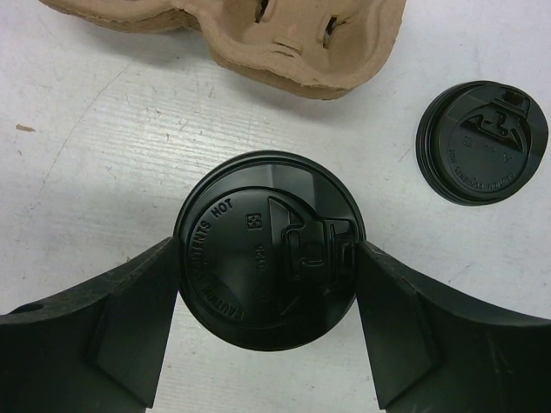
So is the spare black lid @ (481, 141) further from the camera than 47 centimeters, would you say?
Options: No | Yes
No
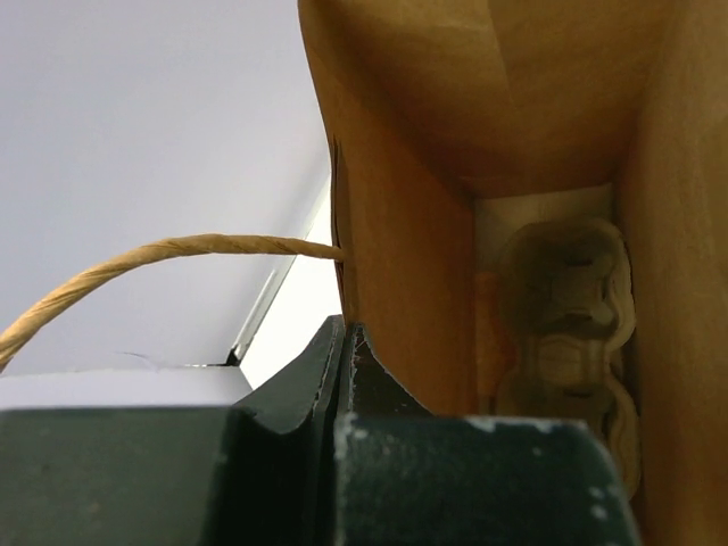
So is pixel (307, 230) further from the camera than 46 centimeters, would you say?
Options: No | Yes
Yes
